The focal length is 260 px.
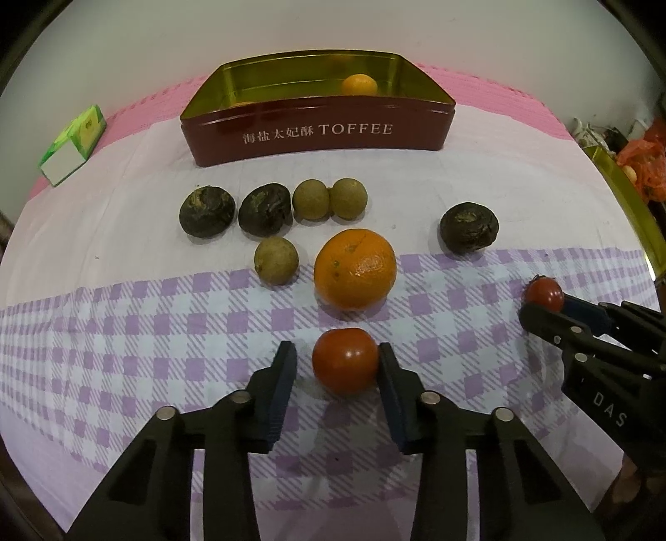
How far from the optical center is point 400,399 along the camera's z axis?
8.0 centimetres

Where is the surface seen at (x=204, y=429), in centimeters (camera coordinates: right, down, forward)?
(-4.2, 4.8, 6.5)

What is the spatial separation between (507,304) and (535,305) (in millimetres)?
23

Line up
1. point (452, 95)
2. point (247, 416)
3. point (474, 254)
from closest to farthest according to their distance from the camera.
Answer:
point (247, 416), point (474, 254), point (452, 95)

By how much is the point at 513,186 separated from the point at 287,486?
0.301 m

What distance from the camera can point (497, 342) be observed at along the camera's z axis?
135 millimetres

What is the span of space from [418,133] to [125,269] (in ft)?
0.868

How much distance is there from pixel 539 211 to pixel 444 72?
348mm

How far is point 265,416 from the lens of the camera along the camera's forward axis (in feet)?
0.236

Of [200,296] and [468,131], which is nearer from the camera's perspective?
[200,296]

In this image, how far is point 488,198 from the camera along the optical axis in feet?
0.612

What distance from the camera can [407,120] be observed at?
17.8 centimetres

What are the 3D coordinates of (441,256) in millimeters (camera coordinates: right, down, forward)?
(70, -16, 159)

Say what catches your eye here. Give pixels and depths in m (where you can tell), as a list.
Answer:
- red TOFFEE tin [316,137]: 0.188 m
- red tomato [346,362]: 0.103 m
- orange plastic bag [645,162]
- gold-rimmed tin [629,200]
- small orange [360,85]: 0.219 m

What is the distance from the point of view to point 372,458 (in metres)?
0.108

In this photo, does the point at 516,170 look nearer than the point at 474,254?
No

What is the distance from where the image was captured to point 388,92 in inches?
10.94

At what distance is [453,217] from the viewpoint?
0.152 meters
